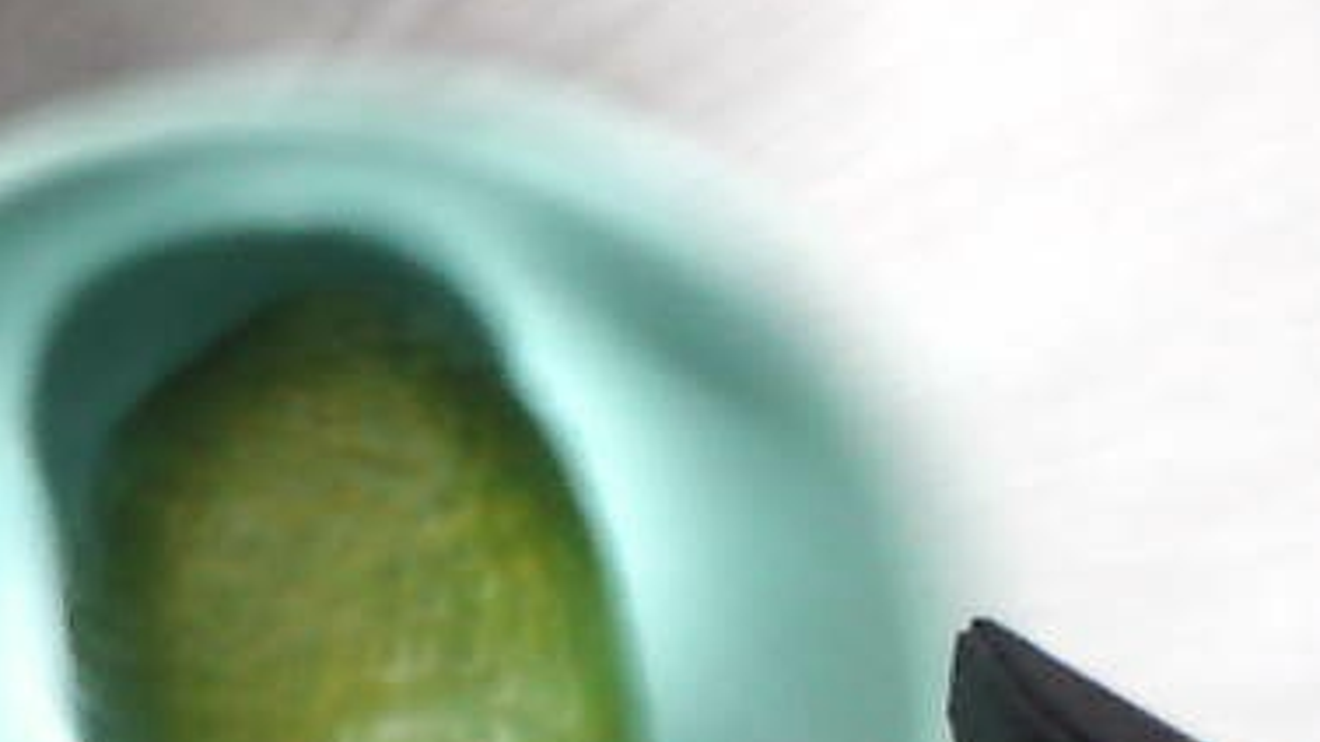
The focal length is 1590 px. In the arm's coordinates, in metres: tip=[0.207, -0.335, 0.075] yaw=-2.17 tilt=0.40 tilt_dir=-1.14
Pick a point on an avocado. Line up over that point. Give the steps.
Avocado: at (365, 729)
Going straight down, the gripper lands at: (405, 616)
Error right in the image ≈ -0.004 m
Error up in the image ≈ -0.010 m
Image right, in the arm's axes = (cos(yaw), sin(yaw)) = (cos(-2.17), sin(-2.17)) = (-0.564, -0.826)
Image up, in the arm's axes = (-sin(yaw), cos(yaw)) = (0.826, -0.564)
Move = error right × image right + error up × image up = -0.004 × (-0.564, -0.826) + (-0.010) × (0.826, -0.564) = (-0.006, 0.009) m
Goal = tip + move = (0.207, -0.335) + (-0.006, 0.009) = (0.201, -0.326) m
Distance to move = √((-0.006)² + 0.009²) = 0.011 m
Lined up before the move (within 0.02 m)? 0.011 < 0.02, so yes
